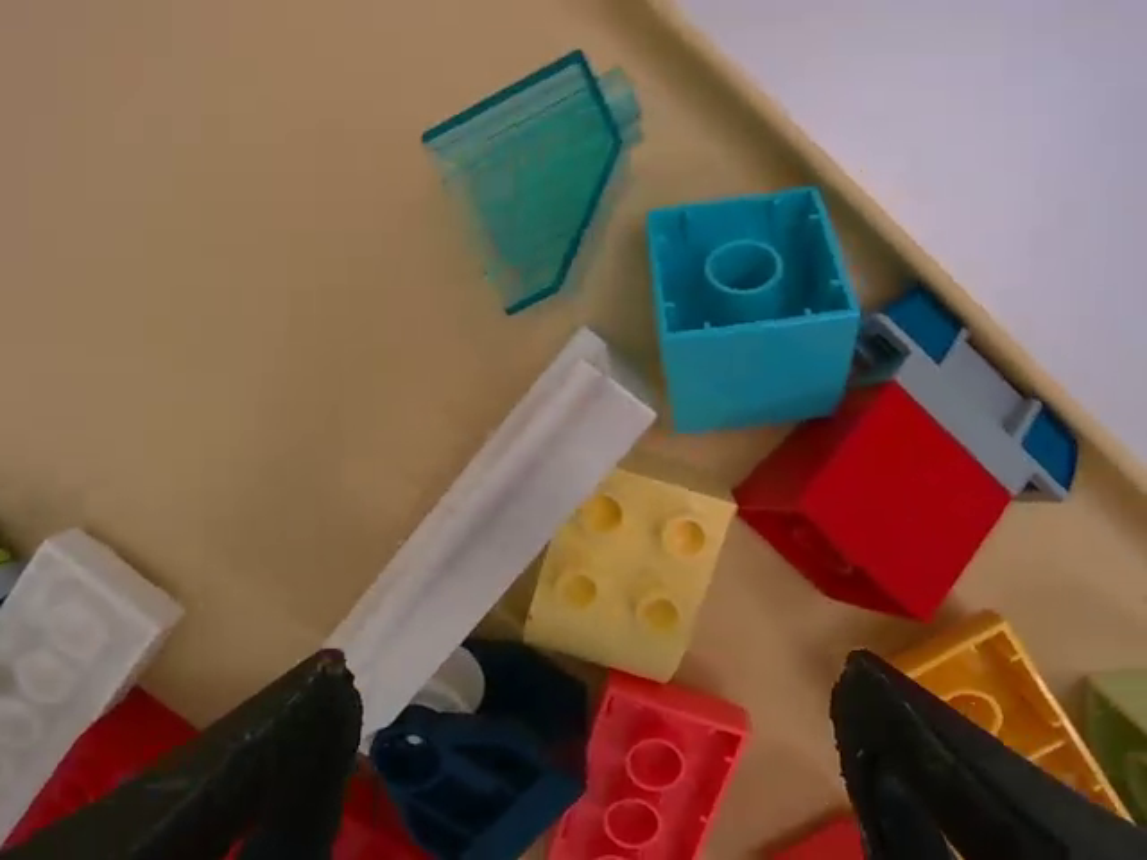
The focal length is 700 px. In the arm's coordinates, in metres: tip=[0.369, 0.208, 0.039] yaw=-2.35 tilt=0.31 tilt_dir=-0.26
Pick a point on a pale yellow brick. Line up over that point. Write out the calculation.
Pale yellow brick: pixel (629, 572)
Where the gripper would land: (626, 574)
Error right in the image ≈ 0.000 m
Error up in the image ≈ 0.000 m
Image right, in the arm's axes = (cos(yaw), sin(yaw)) = (cos(-2.35), sin(-2.35)) = (-0.703, -0.711)
Image up, in the arm's axes = (-sin(yaw), cos(yaw)) = (0.711, -0.703)
Move = error right * image right + error up * image up = 0.000 * (-0.703, -0.711) + 0.000 * (0.711, -0.703) = (0.000, 0.000) m
Target = tip + move = (0.369, 0.208) + (0.000, 0.000) = (0.369, 0.208) m
Distance to move = sqrt(0.000^2 + 0.000^2) = 0.000 m
Lined up before moving (within 0.02 m)? 0.000 < 0.02, so yes
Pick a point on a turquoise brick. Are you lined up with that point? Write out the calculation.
Turquoise brick: pixel (750, 305)
Where the gripper would land: (626, 574)
Error right in the image ≈ 0.022 m
Error up in the image ≈ 0.051 m
Image right, in the arm's axes = (cos(yaw), sin(yaw)) = (cos(-2.35), sin(-2.35)) = (-0.703, -0.711)
Image up, in the arm's axes = (-sin(yaw), cos(yaw)) = (0.711, -0.703)
Move = error right * image right + error up * image up = 0.022 * (-0.703, -0.711) + 0.051 * (0.711, -0.703) = (0.021, -0.051) m
Target = tip + move = (0.369, 0.208) + (0.021, -0.051) = (0.390, 0.157) m
Distance to move = sqrt(0.021^2 + (-0.051)^2) = 0.055 m
Lined up (within 0.02 m)? 0.055 >= 0.02, so no
